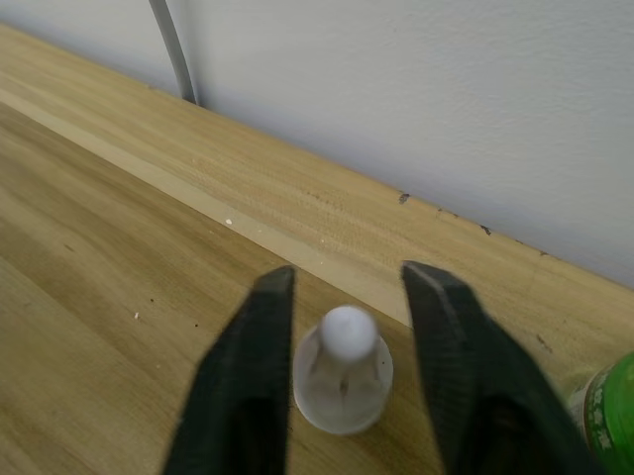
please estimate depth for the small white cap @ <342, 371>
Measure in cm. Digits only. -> 10
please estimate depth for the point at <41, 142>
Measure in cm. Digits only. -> 21
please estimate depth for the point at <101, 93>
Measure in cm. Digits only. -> 24
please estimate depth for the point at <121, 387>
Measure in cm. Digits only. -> 13
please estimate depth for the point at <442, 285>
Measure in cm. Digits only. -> 8
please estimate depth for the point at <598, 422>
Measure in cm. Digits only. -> 10
